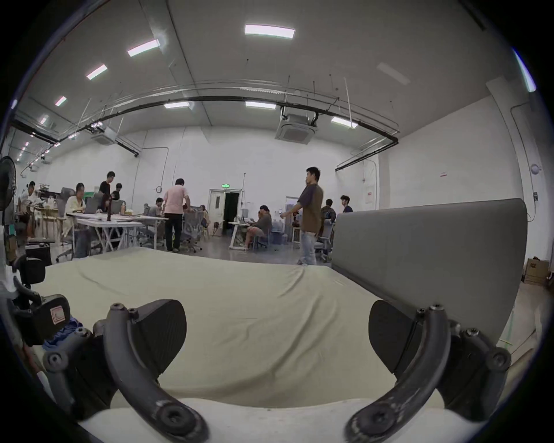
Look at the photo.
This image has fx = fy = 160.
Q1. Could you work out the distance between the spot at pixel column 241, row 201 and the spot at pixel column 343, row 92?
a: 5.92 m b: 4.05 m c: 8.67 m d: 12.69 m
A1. a

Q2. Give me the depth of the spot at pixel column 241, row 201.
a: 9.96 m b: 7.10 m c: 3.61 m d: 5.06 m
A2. b

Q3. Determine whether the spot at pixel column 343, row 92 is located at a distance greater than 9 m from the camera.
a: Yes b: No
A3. b

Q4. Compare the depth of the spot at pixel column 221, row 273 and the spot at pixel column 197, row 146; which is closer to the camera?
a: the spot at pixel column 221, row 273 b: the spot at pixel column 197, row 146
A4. a

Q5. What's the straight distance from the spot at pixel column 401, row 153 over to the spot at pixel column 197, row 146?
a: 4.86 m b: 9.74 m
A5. b

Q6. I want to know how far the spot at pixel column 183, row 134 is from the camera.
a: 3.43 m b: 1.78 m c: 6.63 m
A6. c

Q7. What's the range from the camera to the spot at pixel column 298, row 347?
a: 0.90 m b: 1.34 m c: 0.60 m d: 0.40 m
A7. d

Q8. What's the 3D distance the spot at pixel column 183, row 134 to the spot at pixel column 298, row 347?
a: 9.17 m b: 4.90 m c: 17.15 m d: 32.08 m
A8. a

